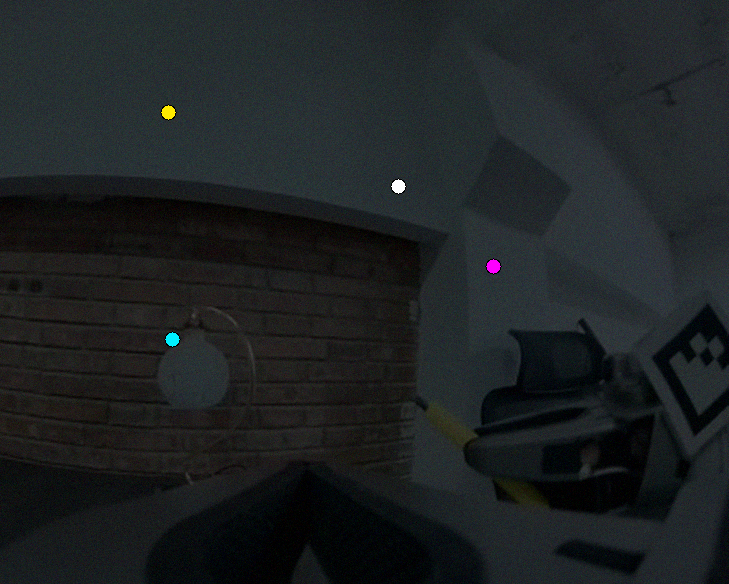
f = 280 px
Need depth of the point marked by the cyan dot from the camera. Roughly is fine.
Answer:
Close to 54cm.
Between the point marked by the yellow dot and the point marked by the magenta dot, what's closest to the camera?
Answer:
The point marked by the yellow dot, I think.
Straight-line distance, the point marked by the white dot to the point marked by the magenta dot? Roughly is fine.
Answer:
About 34cm, straight-line.
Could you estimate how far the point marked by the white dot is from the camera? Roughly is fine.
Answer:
About 75cm from the camera.
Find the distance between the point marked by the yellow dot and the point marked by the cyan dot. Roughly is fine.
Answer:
approx 53cm
